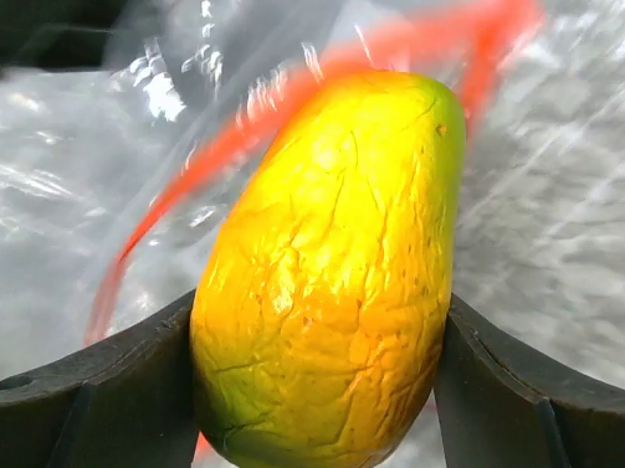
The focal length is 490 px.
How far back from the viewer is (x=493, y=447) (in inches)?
3.20

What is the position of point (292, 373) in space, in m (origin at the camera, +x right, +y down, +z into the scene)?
(-0.004, 0.028, 0.099)

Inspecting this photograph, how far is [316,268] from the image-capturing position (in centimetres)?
10.2

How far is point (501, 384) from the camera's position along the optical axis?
0.078 m

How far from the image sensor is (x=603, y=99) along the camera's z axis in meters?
0.202

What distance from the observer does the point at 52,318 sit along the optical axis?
24.2 centimetres

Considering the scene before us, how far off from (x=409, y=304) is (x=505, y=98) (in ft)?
0.474

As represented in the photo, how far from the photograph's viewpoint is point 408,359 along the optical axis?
0.339 feet

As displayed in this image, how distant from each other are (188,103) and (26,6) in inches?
3.80

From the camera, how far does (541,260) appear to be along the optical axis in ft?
0.657

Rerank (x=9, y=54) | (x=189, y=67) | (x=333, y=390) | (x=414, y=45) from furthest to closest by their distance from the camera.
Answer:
(x=189, y=67), (x=414, y=45), (x=9, y=54), (x=333, y=390)

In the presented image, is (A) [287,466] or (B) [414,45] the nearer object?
(A) [287,466]

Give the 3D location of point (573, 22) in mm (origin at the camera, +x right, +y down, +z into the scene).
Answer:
(115, -93, 208)

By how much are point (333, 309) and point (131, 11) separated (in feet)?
0.473

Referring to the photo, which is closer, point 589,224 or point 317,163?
point 317,163

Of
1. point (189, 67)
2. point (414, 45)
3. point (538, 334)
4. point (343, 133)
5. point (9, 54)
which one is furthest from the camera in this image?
point (189, 67)

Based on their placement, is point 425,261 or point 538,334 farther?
point 538,334

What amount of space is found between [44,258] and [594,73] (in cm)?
27.0

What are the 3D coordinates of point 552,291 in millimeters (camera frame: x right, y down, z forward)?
(100, 24, 198)

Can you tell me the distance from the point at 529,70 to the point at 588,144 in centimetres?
4.1

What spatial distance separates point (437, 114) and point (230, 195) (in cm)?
12.6

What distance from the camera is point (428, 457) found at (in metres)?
0.201

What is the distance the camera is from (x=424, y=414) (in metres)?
0.203
